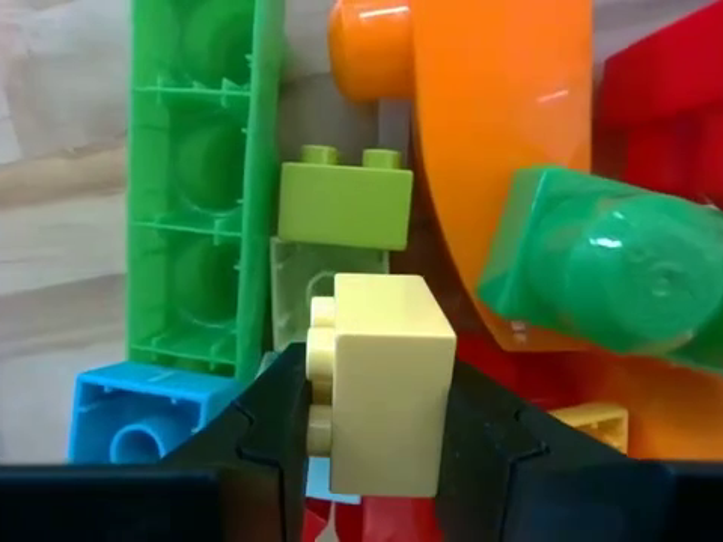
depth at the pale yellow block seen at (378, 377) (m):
0.082
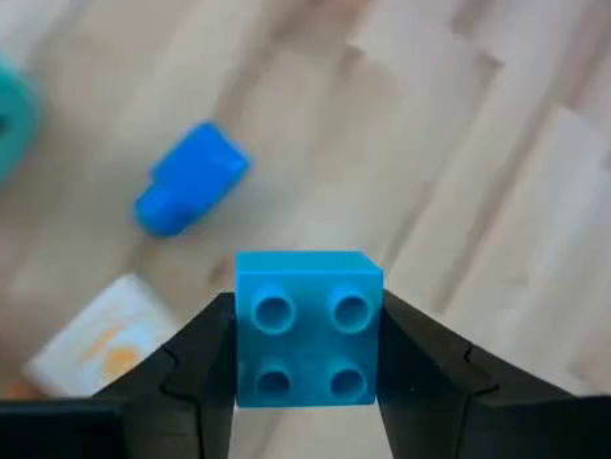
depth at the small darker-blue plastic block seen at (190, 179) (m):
0.205
